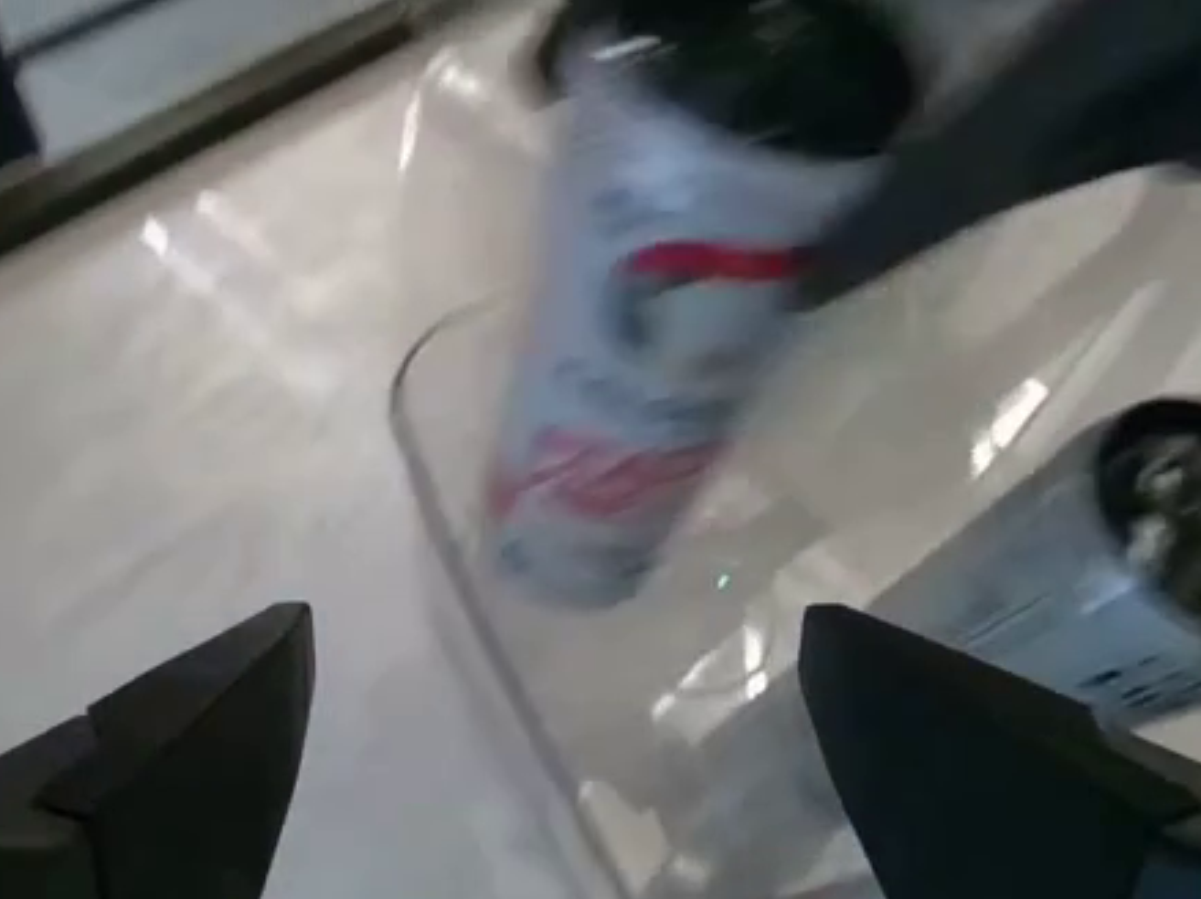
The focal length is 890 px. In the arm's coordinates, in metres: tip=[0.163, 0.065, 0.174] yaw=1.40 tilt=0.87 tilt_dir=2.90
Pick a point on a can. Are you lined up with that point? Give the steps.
Can: pixel (1147, 582)
Spot straight below the gripper: (479, 852)
Offset right in the picture ~ 0.107 m
Offset up in the picture ~ 0.025 m
Picture right, in the arm's axes = (cos(yaw), sin(yaw)) = (cos(1.40), sin(1.40)) = (0.170, 0.985)
Picture up, in the arm's axes = (-sin(yaw), cos(yaw)) = (-0.985, 0.170)
Move = offset right * picture right + offset up * picture up = 0.107 * (0.170, 0.985) + 0.025 * (-0.985, 0.170) = (-0.006, 0.110) m
New position = tip + move = (0.163, 0.065) + (-0.006, 0.110) = (0.157, 0.175) m
Distance to move = sqrt((-0.006)**2 + 0.110**2) = 0.110 m
Lined up (within 0.02 m)? 0.110 >= 0.02, so no
